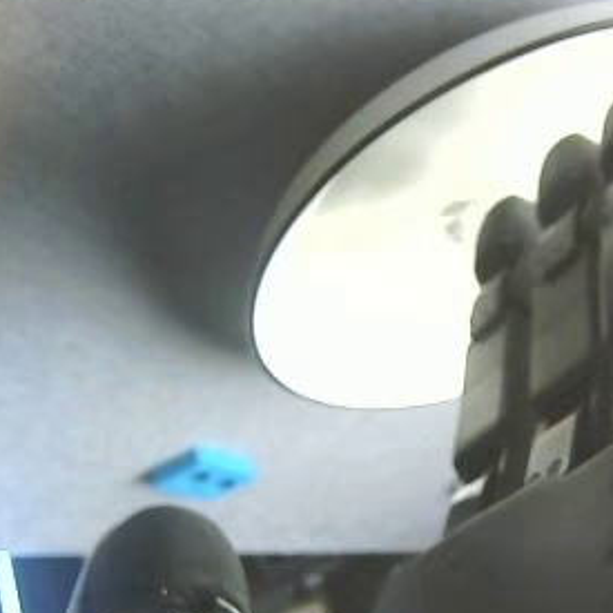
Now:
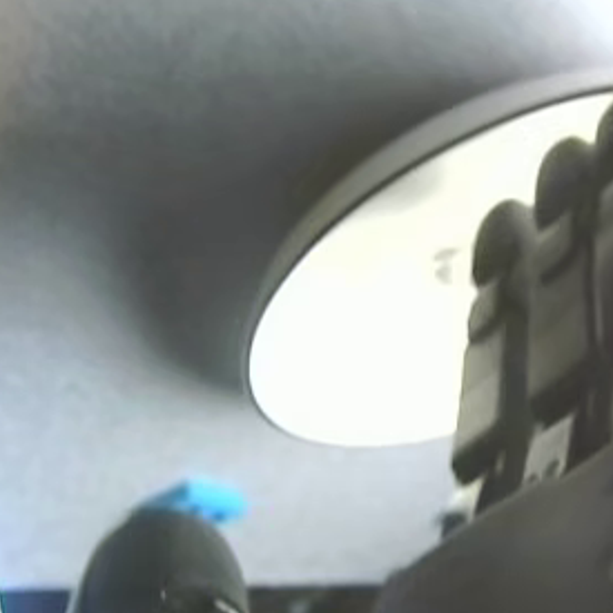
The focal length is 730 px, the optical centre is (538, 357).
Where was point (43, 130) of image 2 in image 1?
[30, 69]
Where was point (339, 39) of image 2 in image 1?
out of view
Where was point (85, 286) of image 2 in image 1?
[82, 240]
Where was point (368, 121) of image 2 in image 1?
[374, 63]
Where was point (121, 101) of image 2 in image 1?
[111, 37]
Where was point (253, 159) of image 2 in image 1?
[253, 103]
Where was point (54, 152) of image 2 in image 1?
[43, 94]
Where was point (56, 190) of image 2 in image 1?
[47, 136]
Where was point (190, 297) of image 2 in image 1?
[192, 253]
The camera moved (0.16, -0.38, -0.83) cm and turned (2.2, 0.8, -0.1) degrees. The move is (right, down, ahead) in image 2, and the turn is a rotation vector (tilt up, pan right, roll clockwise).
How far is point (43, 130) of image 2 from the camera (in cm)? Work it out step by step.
Match in image 1: (30, 69)
Lens distortion: small
Corrected for the turn = (30, 69) rotated by (-2.2, -0.8, 0.1) degrees = (23, 97)
Disparity in y = 97 - 130 = -33 px
Pixels from centre = 97 - 357 = -260 px
Depth = (focal length * move down - pixels from centre * move ahead) / disparity = (730 * (-0.38) - (-260) * (-0.83)) / (-33) = (-277.4 - 215.8) / (-33) = -493.2 / (-33) = 14.9 cm
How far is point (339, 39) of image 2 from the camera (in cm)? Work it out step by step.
Match in image 1: out of view, so can't triangulate
Depth ~ 16.2 cm
